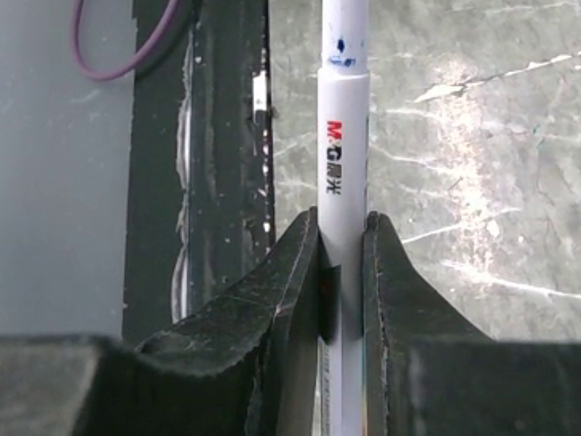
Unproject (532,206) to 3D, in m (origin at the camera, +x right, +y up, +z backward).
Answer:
(0.123, 0.005, -0.310)

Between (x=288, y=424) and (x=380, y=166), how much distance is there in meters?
0.286

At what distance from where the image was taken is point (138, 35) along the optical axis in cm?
50.2

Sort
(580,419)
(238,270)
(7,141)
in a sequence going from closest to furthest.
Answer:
(580,419) → (238,270) → (7,141)

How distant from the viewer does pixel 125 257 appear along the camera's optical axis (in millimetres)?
452

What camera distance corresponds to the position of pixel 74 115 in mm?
521

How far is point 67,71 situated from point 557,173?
41.0cm

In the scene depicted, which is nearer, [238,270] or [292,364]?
[292,364]

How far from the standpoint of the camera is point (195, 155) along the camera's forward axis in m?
0.439

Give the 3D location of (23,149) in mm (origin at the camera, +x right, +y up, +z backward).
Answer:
(-221, 58, -547)

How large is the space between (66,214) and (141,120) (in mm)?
92

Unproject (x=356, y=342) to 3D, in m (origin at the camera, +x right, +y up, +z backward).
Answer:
(0.015, -0.027, -0.141)

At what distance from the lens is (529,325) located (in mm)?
299

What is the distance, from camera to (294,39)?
1.380 ft

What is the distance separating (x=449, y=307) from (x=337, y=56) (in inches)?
2.00

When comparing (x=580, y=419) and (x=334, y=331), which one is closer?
(x=580, y=419)

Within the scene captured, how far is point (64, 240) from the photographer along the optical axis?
0.490 m

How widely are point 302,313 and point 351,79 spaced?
0.144 ft

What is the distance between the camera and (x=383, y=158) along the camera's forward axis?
363 millimetres

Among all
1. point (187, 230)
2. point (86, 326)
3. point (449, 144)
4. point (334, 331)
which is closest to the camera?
point (334, 331)

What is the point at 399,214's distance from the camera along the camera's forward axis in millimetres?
350

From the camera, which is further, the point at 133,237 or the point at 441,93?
the point at 133,237

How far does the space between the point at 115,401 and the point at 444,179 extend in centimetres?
31.9
